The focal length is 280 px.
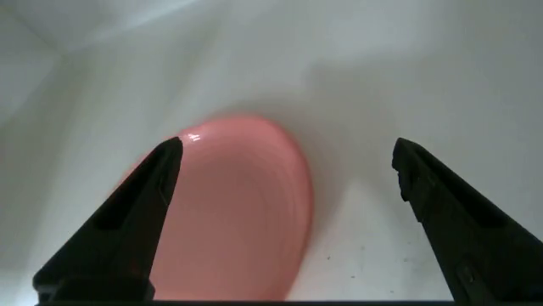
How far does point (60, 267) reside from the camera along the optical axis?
62mm

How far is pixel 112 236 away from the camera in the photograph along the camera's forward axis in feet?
0.228

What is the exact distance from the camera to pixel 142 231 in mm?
81

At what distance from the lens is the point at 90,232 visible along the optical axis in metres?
0.070

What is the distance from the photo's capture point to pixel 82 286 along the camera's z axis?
0.058 m

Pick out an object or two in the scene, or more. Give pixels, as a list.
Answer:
- round pink plate (229, 212)

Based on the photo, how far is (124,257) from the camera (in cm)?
7.0

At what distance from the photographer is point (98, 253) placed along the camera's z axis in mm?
65
